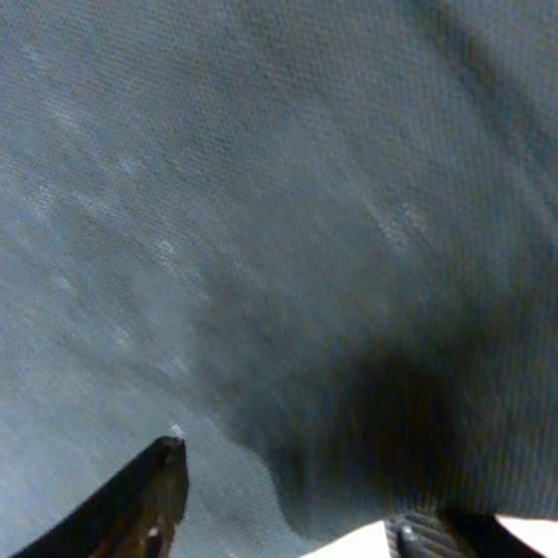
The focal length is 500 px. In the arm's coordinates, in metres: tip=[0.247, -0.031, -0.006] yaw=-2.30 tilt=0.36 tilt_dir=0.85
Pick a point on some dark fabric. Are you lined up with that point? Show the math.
Dark fabric: pixel (254, 223)
Spot straight below the gripper: (285, 457)
Error right in the picture ≈ -0.006 m
Error up in the picture ≈ 0.046 m
Picture right, in the arm's axes = (cos(yaw), sin(yaw)) = (cos(-2.30), sin(-2.30)) = (-0.666, -0.746)
Picture up, in the arm's axes = (-sin(yaw), cos(yaw)) = (0.746, -0.666)
Move = error right × picture right + error up × picture up = -0.006 × (-0.666, -0.746) + 0.046 × (0.746, -0.666) = (0.038, -0.026) m
Target = tip + move = (0.247, -0.031) + (0.038, -0.026) = (0.285, -0.057) m
Length of the move = √(0.038² + (-0.026)²) = 0.046 m
Lined up (within 0.02 m)? 0.046 ≥ 0.02, so no
